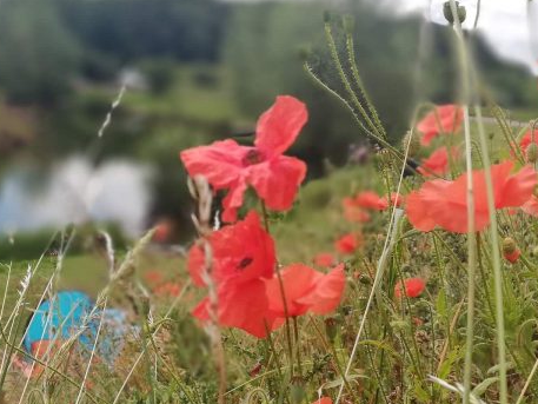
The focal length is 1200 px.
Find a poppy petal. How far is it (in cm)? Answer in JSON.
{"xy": [280, 125], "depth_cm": 66.1}
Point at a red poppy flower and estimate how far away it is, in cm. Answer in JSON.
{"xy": [453, 198], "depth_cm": 66.9}
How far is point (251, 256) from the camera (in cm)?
64.5
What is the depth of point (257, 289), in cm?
65.4
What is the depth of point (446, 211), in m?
0.67
